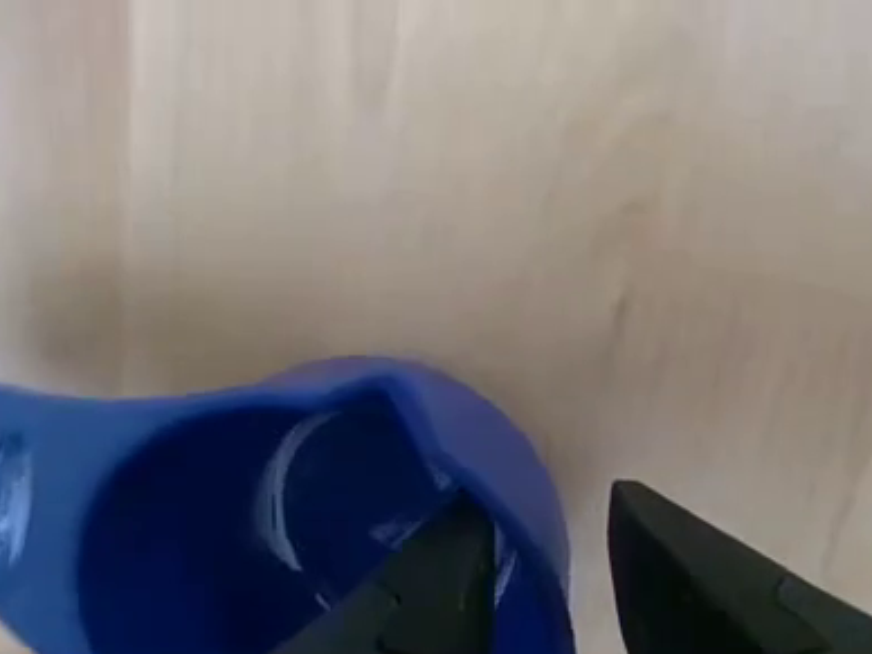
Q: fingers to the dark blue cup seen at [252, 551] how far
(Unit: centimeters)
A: 5.4
